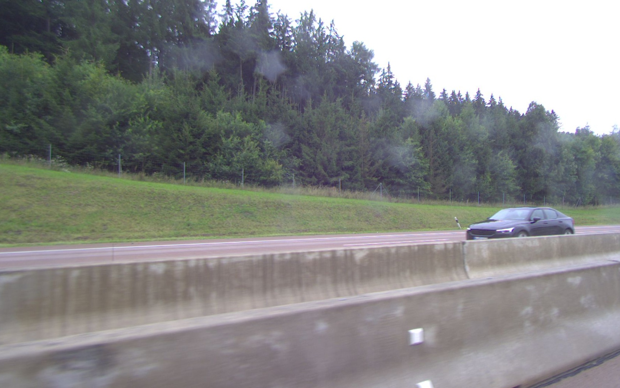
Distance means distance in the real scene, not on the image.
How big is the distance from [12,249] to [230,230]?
38.9ft

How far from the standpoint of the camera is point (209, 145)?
117ft

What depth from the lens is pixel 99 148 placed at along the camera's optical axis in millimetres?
33575

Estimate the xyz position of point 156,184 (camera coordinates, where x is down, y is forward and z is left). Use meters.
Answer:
(-0.63, 27.68, 11.34)

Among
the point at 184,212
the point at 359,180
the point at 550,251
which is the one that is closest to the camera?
the point at 550,251

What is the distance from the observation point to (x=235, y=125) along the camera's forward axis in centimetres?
3731

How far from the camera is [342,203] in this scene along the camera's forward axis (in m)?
32.2

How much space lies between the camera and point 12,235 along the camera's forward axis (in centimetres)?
1887

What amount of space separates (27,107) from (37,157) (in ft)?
12.3

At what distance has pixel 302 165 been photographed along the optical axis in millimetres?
40136

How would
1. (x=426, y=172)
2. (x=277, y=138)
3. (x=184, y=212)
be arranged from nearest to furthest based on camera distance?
(x=184, y=212)
(x=277, y=138)
(x=426, y=172)

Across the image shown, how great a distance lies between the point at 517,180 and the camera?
184 feet

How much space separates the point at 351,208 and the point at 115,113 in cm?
2225

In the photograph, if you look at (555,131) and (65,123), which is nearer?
(65,123)

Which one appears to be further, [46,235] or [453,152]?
[453,152]

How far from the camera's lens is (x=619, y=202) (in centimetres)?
6393

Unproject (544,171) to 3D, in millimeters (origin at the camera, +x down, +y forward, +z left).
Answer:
(-3467, 56253, -37116)

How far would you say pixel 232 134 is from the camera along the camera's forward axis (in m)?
36.0

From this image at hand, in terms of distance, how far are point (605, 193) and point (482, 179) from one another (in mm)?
35623

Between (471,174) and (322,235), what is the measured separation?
37970 mm

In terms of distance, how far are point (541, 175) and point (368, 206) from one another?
39061mm

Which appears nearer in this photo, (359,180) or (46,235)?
(46,235)

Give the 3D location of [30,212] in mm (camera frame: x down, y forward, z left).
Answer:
(971, 21167, 15588)
